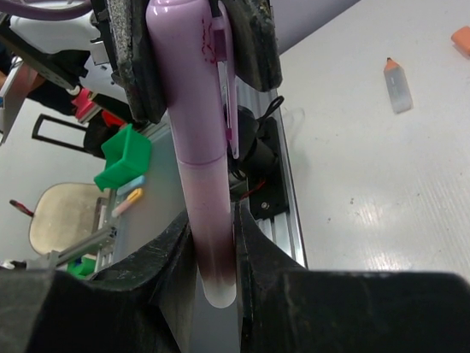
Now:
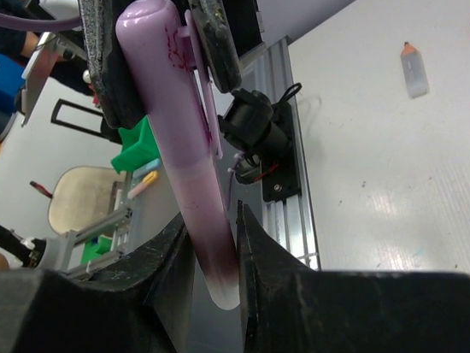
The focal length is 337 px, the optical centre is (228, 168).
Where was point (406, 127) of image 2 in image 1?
[392, 143]
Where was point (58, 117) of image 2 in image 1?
[39, 132]
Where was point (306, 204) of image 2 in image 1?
[294, 222]
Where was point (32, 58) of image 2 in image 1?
[10, 75]
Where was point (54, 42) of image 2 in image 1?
[31, 61]
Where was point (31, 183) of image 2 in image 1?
[10, 201]
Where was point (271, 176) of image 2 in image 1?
[258, 193]
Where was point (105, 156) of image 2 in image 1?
[89, 172]
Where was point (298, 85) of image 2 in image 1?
[281, 98]
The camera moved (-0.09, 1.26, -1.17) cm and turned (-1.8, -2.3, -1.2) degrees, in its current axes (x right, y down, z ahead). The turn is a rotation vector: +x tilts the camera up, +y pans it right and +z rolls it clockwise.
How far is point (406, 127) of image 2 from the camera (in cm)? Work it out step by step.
Same point in image 1: (392, 143)
Lens distortion: small
With the camera's turn undone = (392, 143) rotated by (1.8, 2.3, 1.2) degrees = (410, 135)
Shift in y = 135 - 127 = 8 px, too small to triangulate
Estimated depth ≈ 46.5 cm
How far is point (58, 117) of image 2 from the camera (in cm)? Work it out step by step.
Same point in image 1: (39, 132)
Lens distortion: small
With the camera's turn undone = (39, 132) rotated by (1.8, 2.3, 1.2) degrees = (57, 118)
Shift in x = 57 - 58 = -1 px, too small to triangulate
Estimated depth ≈ 193.2 cm
